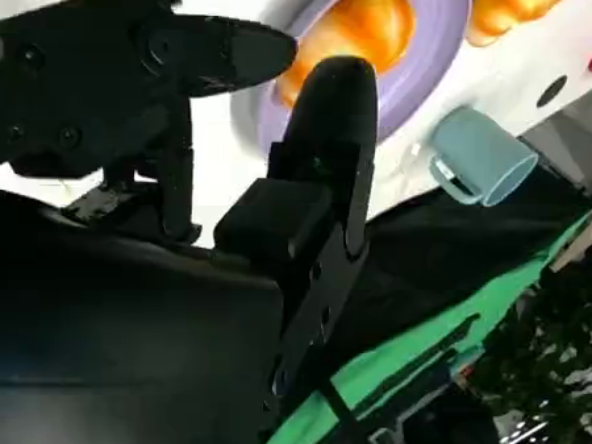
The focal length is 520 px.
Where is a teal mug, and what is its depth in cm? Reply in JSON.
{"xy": [486, 157], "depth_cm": 53.6}
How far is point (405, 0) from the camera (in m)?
0.327
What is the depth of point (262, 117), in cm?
33.0
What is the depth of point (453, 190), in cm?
54.6
